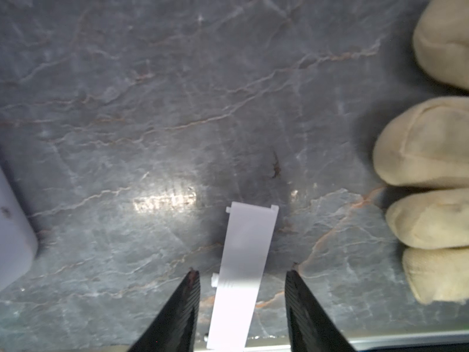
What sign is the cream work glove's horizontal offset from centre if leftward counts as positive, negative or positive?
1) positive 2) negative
2)
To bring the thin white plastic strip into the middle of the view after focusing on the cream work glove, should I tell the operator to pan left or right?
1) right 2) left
2)
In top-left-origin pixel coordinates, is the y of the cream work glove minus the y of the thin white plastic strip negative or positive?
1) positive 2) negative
2)
